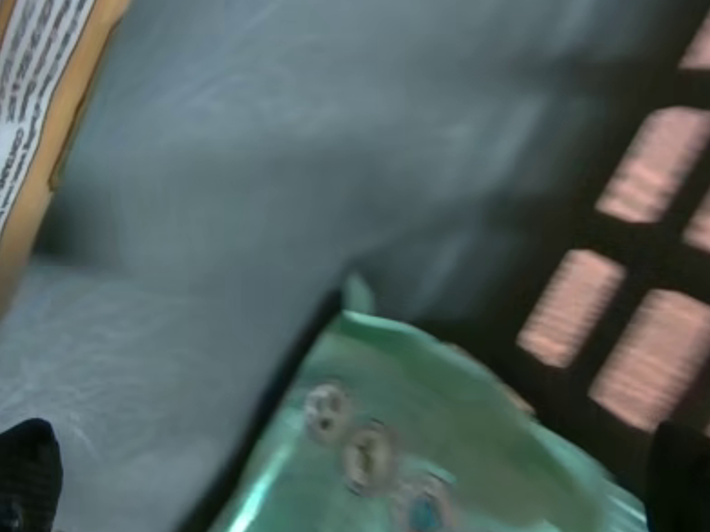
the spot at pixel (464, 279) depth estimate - 15 cm
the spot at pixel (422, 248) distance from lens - 15 cm
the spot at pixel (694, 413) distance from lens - 10 cm
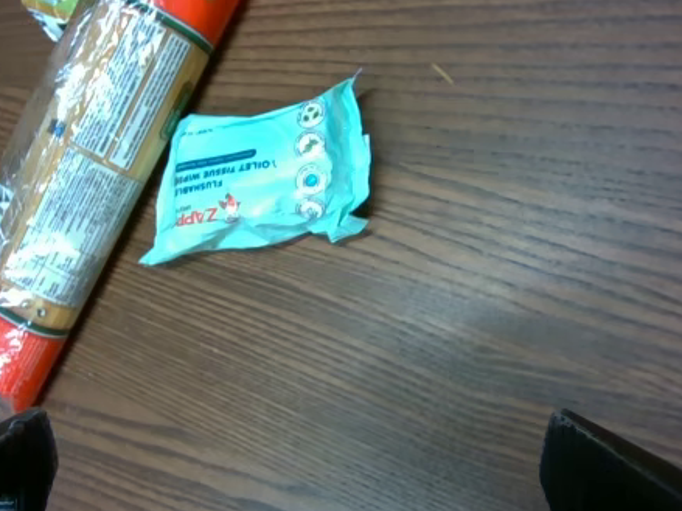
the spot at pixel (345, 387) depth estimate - 24 cm
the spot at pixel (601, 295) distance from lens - 22 cm
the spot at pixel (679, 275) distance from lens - 21 cm
